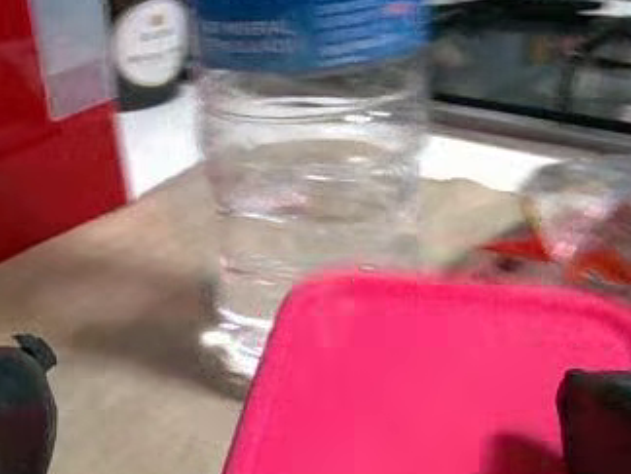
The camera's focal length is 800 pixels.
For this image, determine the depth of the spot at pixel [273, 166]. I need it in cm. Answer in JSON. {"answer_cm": 20.5}
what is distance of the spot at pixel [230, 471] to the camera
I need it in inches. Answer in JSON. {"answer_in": 4.3}
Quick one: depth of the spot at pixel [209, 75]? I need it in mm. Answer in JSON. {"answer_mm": 202}
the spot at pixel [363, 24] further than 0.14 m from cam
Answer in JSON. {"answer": true}
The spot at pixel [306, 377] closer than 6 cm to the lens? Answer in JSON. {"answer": false}
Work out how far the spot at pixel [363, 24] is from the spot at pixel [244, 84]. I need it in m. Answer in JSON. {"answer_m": 0.032}
